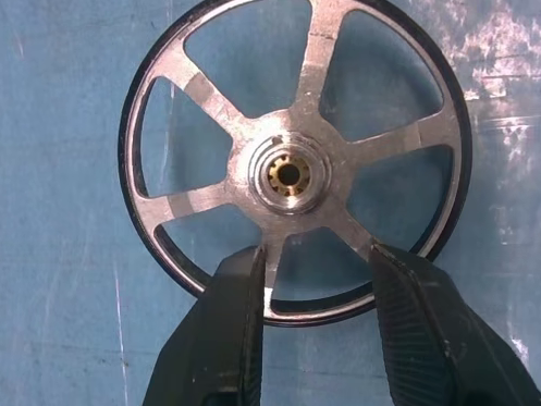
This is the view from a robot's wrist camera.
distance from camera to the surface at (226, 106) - 10 cm
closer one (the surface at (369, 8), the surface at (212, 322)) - The surface at (212, 322)
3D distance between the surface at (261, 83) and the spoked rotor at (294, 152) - 3 cm
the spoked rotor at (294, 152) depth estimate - 10 cm
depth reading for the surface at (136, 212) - 12 cm
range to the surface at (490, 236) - 11 cm
